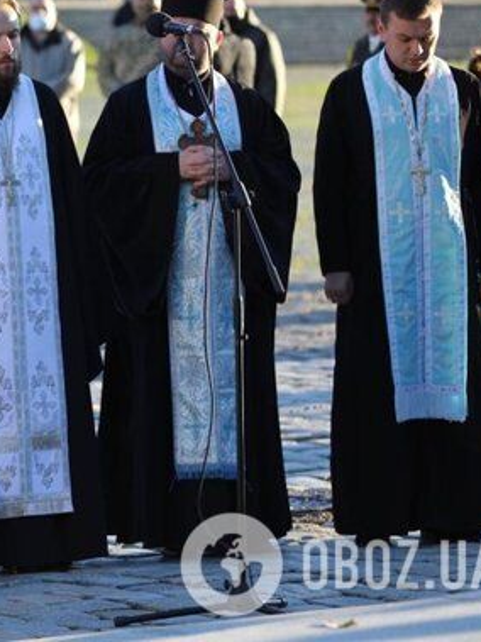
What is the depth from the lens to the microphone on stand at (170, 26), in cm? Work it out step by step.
Opposite edges: (156, 12), (200, 31)
Actual size parallel to the image plane ≈ 15.8 cm
Size in the image = sqrt((200 - 156)^2 + (31 - 12)^2) = 48 px
Focal length ≈ 2460 px
Depth = focal length * actual size / size in the image = 2460 * 15.8 / 48 = 809.8 cm
